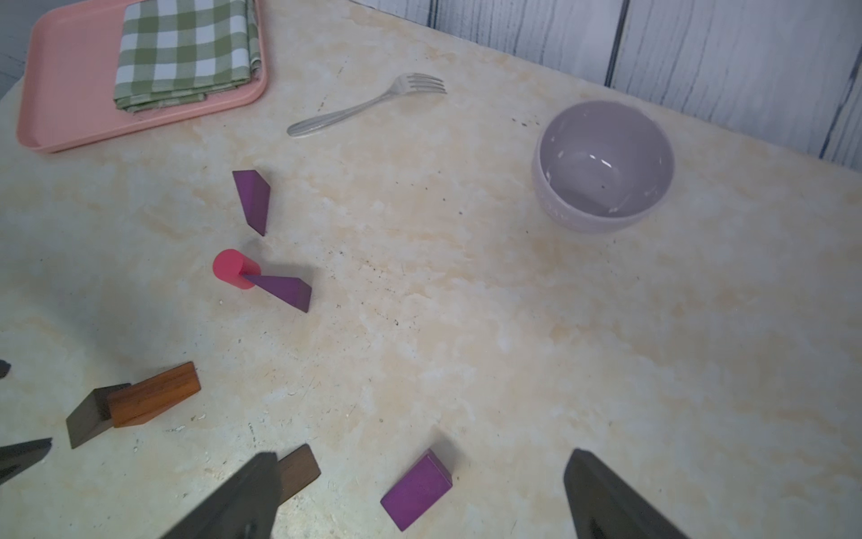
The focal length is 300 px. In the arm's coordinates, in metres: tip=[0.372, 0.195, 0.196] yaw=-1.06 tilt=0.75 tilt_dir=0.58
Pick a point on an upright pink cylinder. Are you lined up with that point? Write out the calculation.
Upright pink cylinder: at (230, 267)
Going straight down, the gripper lands at: (439, 408)
Error right in the image ≈ -0.193 m
Error up in the image ≈ 0.116 m
Image right, in the arm's axes = (cos(yaw), sin(yaw)) = (cos(-1.06), sin(-1.06)) = (0.489, -0.872)
Image up, in the arm's axes = (-sin(yaw), cos(yaw)) = (0.872, 0.489)
Move = error right · image right + error up · image up = -0.193 · (0.489, -0.872) + 0.116 · (0.872, 0.489) = (0.007, 0.225) m
Target = tip + move = (0.372, 0.195) + (0.007, 0.225) = (0.379, 0.420) m
Length of the move = √(0.007² + 0.225²) = 0.225 m
Lined up (within 0.02 m)? 0.225 ≥ 0.02, so no
